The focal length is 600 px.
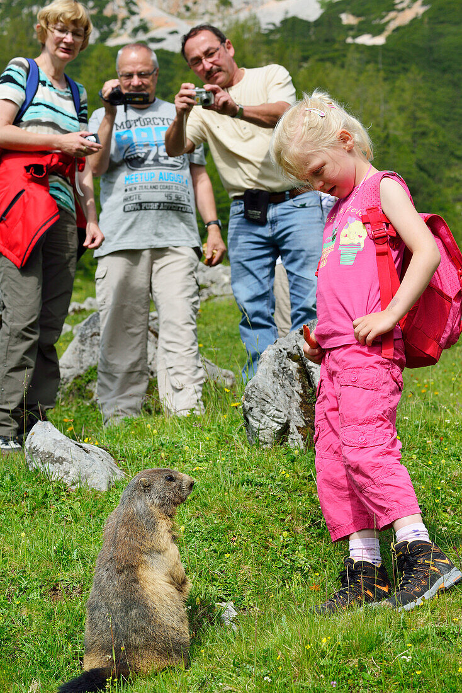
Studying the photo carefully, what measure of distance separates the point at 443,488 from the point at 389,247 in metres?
2.09

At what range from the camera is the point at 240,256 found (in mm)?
5617

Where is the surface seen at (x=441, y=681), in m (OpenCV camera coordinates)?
(0.82, 1.31, 2.36)

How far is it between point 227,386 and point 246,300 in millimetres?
1539

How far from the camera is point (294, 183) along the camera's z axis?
3.68 metres

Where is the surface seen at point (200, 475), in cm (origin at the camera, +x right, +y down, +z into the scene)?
(-23, 98, 456)

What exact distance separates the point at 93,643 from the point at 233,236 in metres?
3.79

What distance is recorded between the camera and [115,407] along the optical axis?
6.08 metres

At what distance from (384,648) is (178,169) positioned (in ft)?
15.9

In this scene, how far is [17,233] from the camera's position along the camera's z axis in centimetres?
489

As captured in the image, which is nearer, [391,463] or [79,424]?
[391,463]

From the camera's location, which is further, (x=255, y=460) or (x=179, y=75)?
(x=179, y=75)

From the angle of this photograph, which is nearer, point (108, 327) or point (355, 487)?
point (355, 487)

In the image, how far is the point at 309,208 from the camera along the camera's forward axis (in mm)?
5336

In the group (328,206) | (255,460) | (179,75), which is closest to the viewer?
(255,460)

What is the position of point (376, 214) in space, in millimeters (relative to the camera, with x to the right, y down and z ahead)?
(732, -662, 3027)

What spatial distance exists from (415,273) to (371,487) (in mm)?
1032

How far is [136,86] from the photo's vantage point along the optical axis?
598 cm

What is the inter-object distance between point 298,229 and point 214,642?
11.3 ft

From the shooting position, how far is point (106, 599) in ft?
9.29

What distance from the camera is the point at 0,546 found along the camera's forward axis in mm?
3984

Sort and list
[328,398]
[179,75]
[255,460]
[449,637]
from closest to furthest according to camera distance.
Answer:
[449,637]
[328,398]
[255,460]
[179,75]

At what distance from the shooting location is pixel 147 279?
240 inches
